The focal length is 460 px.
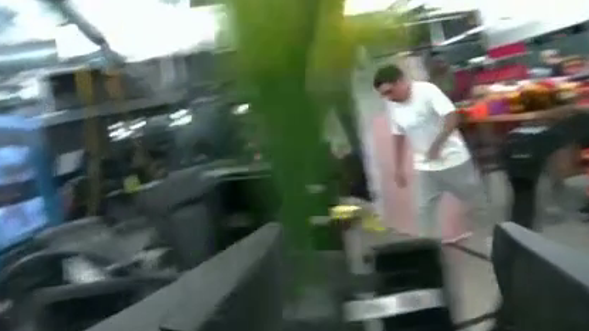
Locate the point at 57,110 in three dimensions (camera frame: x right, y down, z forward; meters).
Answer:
(-2.455, -0.579, 5.161)

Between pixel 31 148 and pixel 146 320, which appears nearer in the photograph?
pixel 146 320

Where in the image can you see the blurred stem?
(287, 108)

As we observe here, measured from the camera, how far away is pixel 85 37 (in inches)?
141.71

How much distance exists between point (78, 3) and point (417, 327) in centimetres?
328.2

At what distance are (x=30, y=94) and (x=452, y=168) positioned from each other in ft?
14.078

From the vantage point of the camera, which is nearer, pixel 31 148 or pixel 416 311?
pixel 416 311

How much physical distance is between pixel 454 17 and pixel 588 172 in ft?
8.791

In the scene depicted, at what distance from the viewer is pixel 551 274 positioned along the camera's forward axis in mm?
77

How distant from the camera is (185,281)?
0.076 metres

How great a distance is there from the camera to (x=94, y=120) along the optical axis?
527.1cm

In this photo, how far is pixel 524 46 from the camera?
5120 millimetres

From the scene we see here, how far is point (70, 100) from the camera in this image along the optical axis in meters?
5.207

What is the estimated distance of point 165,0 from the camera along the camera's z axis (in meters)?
4.220

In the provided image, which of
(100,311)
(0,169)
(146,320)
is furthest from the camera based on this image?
(0,169)

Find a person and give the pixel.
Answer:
(433, 142)

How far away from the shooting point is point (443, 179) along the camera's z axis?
3.613 metres

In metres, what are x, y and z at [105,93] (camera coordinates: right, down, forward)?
(-2.050, -0.796, 5.365)

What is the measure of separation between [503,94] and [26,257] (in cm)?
409.7
